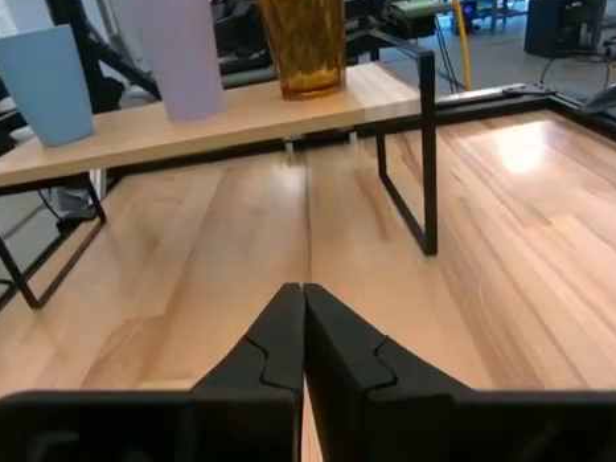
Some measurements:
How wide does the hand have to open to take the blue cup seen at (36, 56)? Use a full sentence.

The blue cup seen at (36, 56) is approximately 0.067 m in width.

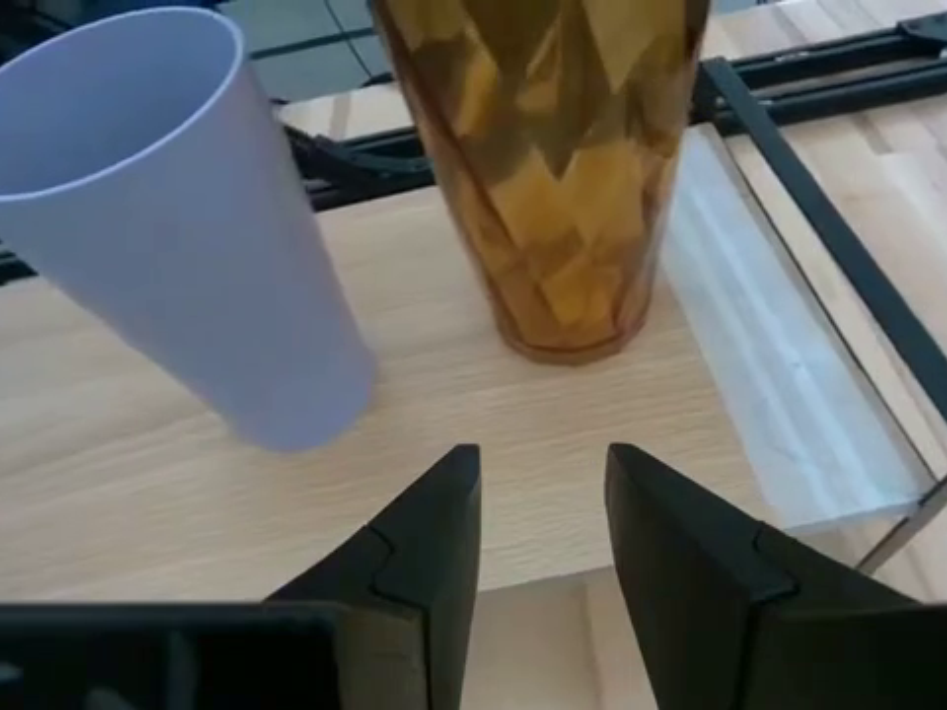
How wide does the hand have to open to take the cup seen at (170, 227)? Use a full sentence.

The cup seen at (170, 227) is approximately 0.071 m in width.

